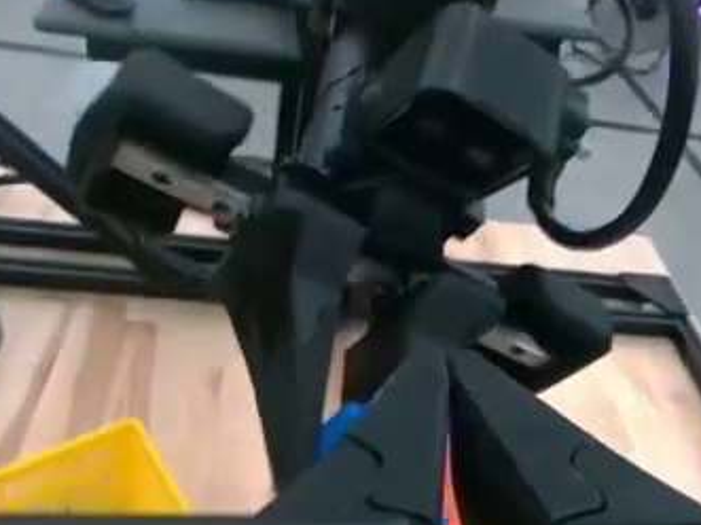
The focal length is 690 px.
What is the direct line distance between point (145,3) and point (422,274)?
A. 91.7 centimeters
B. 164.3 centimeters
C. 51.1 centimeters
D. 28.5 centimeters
A
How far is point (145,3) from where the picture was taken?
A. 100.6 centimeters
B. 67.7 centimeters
A
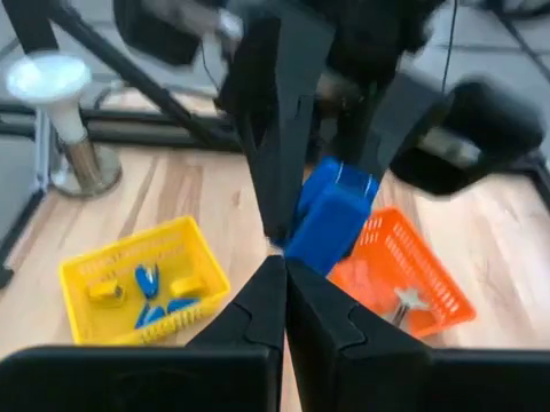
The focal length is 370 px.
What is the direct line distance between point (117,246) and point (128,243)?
1.3 centimeters
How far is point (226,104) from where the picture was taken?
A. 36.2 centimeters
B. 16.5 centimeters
B
